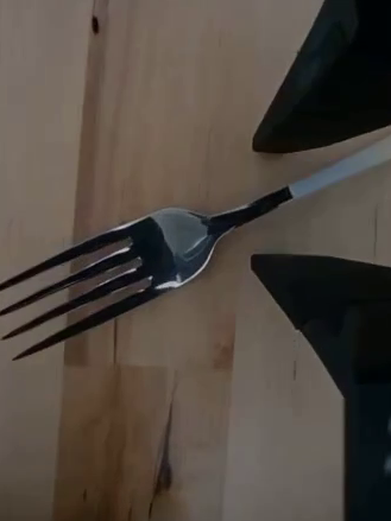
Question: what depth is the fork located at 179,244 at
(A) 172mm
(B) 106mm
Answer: B

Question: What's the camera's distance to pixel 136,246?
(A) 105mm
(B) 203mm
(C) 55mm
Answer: A

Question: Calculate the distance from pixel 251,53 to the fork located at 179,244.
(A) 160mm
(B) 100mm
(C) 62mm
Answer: C

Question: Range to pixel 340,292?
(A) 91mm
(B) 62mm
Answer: B

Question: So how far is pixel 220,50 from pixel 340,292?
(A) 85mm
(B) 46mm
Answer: A

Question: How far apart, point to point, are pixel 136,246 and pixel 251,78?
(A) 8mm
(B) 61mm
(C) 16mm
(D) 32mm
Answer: B

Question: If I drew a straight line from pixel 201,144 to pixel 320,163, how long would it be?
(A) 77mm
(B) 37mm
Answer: B

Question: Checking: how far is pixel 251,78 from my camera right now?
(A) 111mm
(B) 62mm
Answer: A

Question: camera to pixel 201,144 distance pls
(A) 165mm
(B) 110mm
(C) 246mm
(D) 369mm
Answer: B

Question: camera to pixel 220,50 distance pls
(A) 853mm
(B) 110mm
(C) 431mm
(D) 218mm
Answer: B

